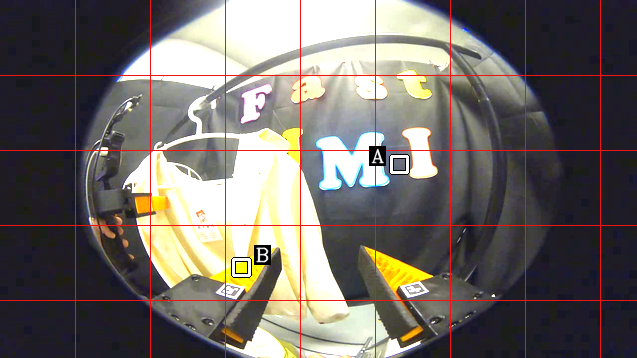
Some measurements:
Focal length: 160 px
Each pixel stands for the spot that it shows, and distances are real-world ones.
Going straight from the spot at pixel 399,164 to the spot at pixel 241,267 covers 79.8 cm.
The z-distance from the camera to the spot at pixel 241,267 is 9.7 cm.
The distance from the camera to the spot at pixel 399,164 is 71.9 cm.
